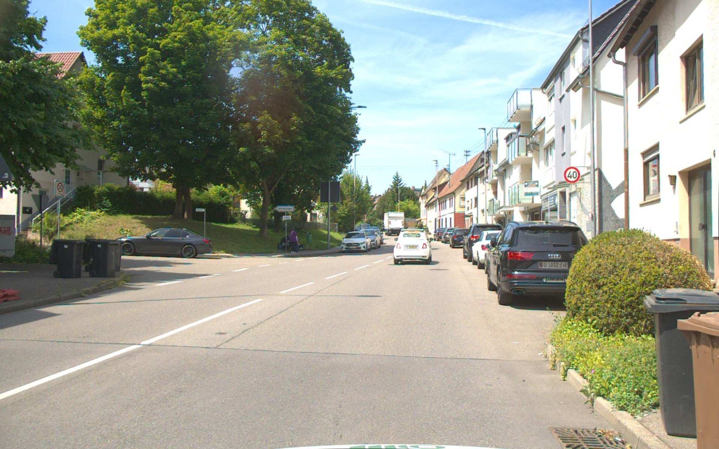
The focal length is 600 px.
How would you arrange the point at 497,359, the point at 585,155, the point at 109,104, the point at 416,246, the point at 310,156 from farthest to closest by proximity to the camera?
the point at 310,156, the point at 109,104, the point at 416,246, the point at 585,155, the point at 497,359

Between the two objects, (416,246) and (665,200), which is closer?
(665,200)

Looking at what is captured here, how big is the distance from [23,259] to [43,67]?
817cm

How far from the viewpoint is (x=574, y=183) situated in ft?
84.8

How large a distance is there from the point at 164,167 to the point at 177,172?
702 centimetres

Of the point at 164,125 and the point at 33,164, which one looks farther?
the point at 164,125

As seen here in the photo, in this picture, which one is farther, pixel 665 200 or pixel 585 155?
pixel 585 155

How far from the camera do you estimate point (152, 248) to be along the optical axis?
31409 millimetres

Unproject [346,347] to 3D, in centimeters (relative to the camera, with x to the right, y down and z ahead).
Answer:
(-24, 158, 792)

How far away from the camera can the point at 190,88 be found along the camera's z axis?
37.1 m

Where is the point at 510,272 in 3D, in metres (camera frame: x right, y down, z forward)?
(2.93, 1.01, 12.24)

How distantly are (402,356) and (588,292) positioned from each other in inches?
90.8

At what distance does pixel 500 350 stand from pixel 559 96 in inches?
930

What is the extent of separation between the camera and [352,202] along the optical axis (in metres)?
73.4

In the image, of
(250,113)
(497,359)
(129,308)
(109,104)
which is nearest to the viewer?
(497,359)

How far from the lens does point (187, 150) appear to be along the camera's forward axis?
3580 cm

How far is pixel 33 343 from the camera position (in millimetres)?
8076

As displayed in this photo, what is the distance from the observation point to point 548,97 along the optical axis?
32.0 meters

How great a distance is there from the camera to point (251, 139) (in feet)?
118

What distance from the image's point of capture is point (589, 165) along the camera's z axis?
925 inches

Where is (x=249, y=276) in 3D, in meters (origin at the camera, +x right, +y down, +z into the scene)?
(-3.87, 1.76, 20.11)

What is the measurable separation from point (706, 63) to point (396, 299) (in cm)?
778

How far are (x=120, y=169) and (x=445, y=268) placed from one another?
81.4 ft
